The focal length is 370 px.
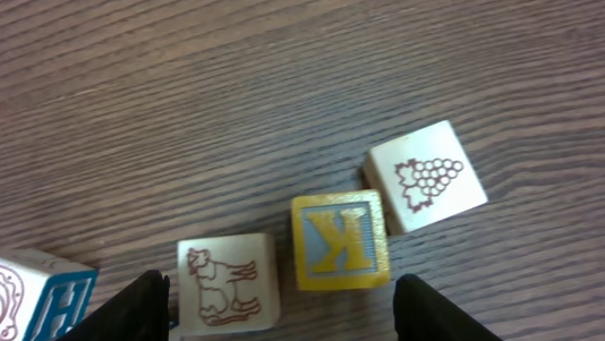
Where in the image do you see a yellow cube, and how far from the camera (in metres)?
(340, 241), 0.120 metres

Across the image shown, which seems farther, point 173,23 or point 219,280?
point 173,23

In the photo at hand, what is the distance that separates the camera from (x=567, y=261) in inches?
5.64

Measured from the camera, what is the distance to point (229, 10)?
17.4 centimetres

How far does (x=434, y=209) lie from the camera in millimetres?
121

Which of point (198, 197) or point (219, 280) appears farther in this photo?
point (198, 197)

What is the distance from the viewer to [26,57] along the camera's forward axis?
0.578ft

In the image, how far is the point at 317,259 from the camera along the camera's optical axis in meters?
0.119

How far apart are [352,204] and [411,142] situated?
0.030 meters

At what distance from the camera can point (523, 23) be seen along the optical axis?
16.3cm

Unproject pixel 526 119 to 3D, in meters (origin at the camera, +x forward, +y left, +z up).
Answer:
(0.155, -0.094, 0.021)

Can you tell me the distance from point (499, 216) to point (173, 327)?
0.442ft

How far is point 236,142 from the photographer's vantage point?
0.527ft

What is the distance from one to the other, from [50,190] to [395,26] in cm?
17.3

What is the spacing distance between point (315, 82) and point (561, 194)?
4.32 inches

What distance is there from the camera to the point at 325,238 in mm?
120

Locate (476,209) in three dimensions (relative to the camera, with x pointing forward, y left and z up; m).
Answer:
(0.149, -0.069, -0.015)
